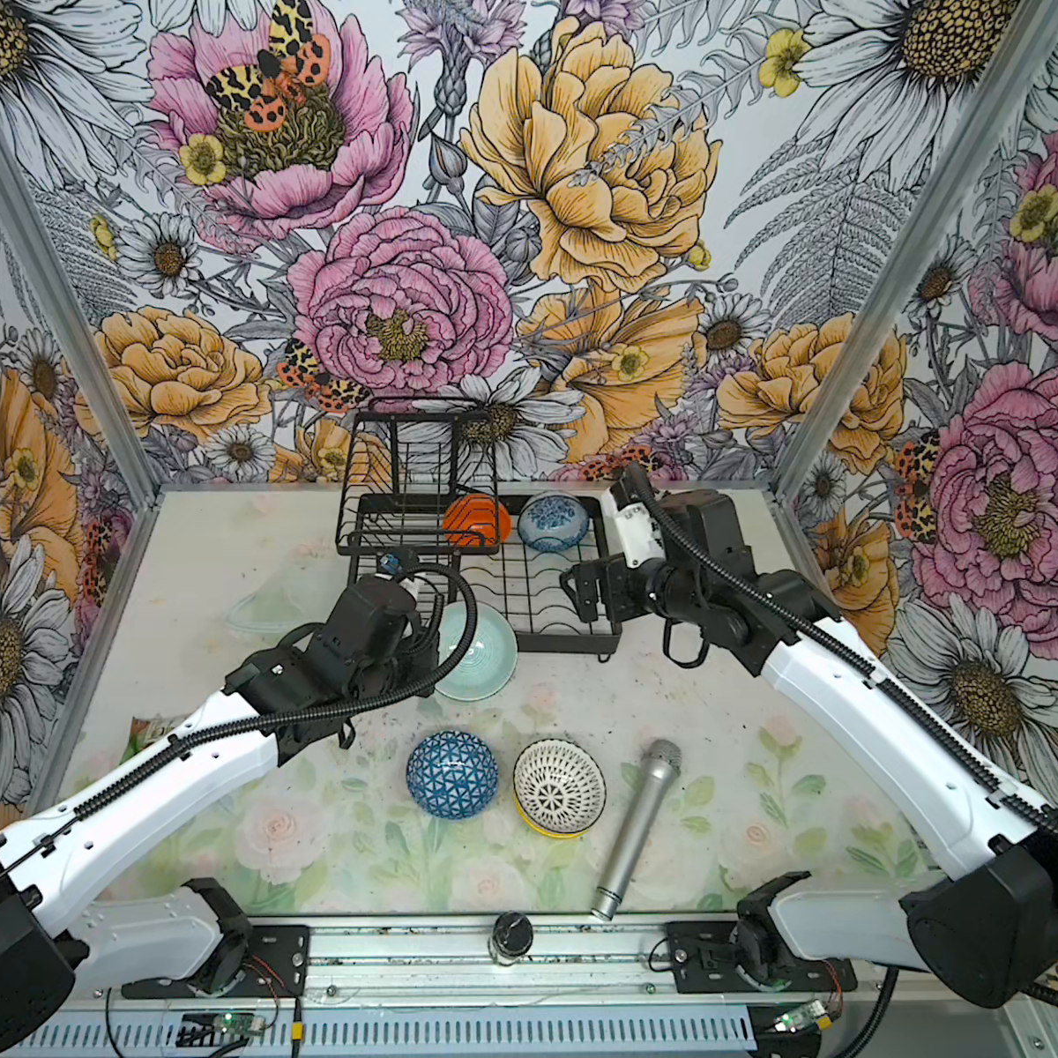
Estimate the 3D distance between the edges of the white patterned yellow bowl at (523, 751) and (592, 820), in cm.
11.3
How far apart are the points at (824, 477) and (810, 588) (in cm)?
73.7
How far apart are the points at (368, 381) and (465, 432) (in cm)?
19.5
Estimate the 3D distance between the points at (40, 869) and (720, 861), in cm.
74.7
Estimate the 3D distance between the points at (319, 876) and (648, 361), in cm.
89.4
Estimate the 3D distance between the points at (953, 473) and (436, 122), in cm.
80.3
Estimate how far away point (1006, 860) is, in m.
0.397
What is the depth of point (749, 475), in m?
1.280
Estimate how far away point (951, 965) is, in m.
0.443
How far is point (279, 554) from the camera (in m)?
1.158
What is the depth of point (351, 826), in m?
0.854
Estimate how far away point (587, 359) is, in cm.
108.2
